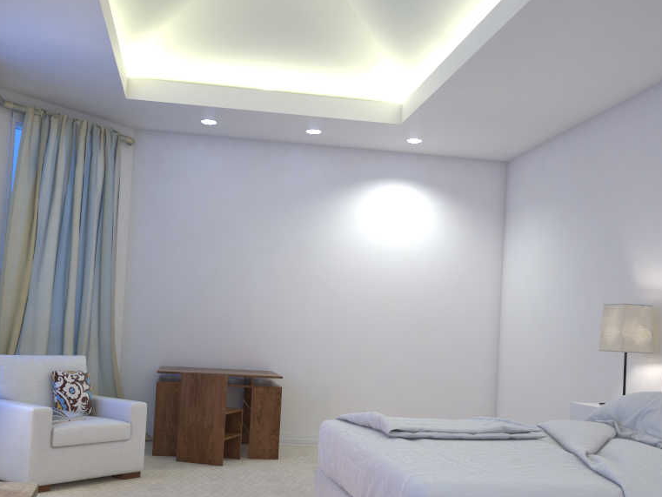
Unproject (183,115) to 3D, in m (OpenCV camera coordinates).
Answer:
(-1.11, -0.99, 5.82)

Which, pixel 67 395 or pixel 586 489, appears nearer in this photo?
pixel 586 489

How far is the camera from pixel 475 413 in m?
6.55

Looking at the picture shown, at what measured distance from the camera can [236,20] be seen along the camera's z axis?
5.31m

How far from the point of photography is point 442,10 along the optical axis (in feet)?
15.3

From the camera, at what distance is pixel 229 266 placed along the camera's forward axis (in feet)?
20.7

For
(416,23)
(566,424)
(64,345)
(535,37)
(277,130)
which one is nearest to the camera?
(566,424)

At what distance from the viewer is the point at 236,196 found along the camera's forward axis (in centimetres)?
637

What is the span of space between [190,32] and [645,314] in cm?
343

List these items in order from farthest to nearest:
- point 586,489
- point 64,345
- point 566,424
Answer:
point 64,345 > point 566,424 > point 586,489

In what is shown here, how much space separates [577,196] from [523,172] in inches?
38.8

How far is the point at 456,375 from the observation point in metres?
6.56

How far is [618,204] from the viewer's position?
5.00m

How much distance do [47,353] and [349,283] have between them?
247 cm

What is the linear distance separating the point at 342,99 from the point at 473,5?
1.50 metres

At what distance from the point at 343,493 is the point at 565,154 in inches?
142

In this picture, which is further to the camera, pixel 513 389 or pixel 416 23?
pixel 513 389

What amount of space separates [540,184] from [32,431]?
4155 millimetres

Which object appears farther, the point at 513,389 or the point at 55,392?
the point at 513,389

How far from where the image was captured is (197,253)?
6260 mm

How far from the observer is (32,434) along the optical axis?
3905 mm

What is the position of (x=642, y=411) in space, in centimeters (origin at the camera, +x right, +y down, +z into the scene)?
(148, 77, 367)

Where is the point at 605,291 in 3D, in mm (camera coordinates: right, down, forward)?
(1773, 279, 5049)
